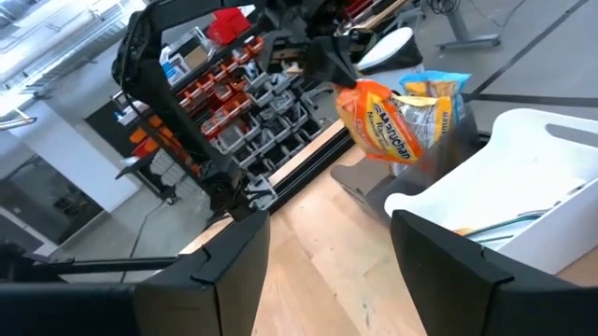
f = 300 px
> Distance of the point at x=46, y=235 from the lens? Reply in plain English.
The camera is 454.6 cm from the point at x=46, y=235.
> Can you estimate how far the point at x=155, y=32 is from the point at x=230, y=257? Reply in plain English.
Around 53.6 cm.
> Does the point at x=233, y=209 appear closer to the camera than the point at x=155, y=32 in this picture? Write 1 for yes and 0 for no.
0
